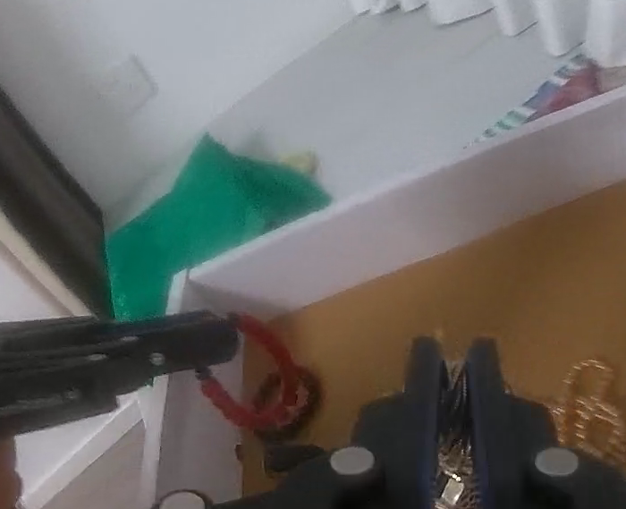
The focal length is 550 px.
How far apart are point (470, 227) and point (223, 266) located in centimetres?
23.0

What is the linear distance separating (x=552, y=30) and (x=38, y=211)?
0.83 m

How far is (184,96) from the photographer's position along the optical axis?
991 mm

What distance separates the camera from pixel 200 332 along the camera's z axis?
0.774 ft

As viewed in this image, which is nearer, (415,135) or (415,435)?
(415,435)

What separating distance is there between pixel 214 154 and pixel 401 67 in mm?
312

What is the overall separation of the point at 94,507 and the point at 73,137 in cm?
105.1

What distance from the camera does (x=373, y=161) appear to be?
678 millimetres

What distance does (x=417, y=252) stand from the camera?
0.50m

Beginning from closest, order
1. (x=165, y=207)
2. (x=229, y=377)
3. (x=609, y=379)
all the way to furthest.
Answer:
(x=609, y=379), (x=229, y=377), (x=165, y=207)

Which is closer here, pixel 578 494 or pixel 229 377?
pixel 578 494

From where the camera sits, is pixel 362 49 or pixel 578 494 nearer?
pixel 578 494

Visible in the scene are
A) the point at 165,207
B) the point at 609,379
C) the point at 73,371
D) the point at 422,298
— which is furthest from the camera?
the point at 165,207

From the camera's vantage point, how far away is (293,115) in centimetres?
86.5

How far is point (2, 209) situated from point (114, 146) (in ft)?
0.90

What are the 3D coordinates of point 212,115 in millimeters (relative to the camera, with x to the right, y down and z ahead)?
(-202, -260, 1031)

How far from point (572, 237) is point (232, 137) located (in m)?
0.64

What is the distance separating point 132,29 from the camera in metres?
0.89

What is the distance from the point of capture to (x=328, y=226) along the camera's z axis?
476 millimetres

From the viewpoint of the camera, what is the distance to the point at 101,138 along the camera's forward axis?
3.165 ft

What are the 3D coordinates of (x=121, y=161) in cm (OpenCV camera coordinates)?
(-37.5, -16.6, 100.1)

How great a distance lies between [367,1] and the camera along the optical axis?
38.45 inches

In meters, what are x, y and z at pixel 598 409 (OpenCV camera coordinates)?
(0.187, 0.110, 0.326)
